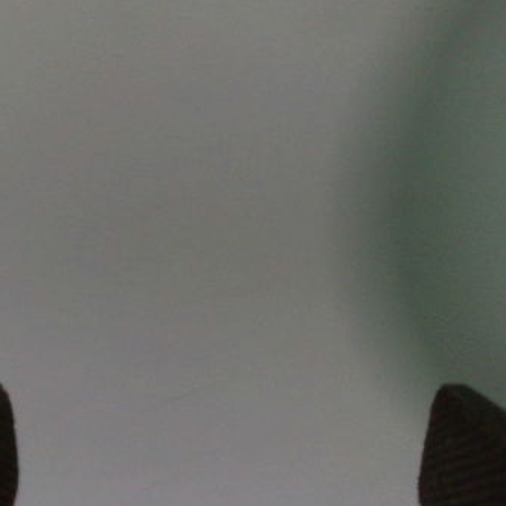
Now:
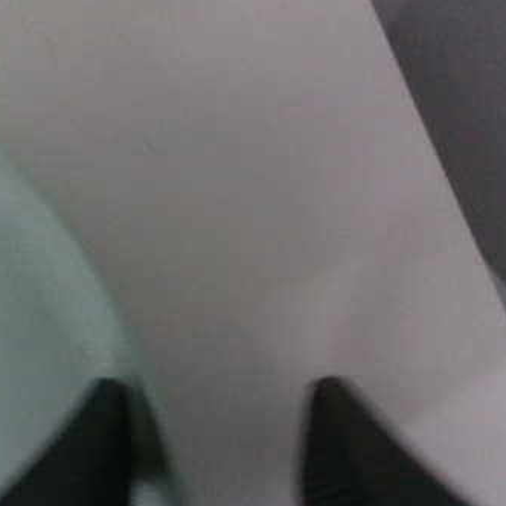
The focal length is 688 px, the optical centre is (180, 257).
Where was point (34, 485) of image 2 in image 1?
on the gripper
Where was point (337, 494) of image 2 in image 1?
on the gripper
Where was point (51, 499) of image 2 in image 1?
on the gripper
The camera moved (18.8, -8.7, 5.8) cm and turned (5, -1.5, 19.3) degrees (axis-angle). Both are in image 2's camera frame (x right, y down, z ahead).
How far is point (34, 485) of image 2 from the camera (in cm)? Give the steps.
Same point in image 1: it moves with the camera, so can't triangulate
Depth ≈ 8.4 cm
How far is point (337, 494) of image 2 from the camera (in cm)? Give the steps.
Same point in image 1: it moves with the camera, so can't triangulate
Depth ≈ 9.6 cm
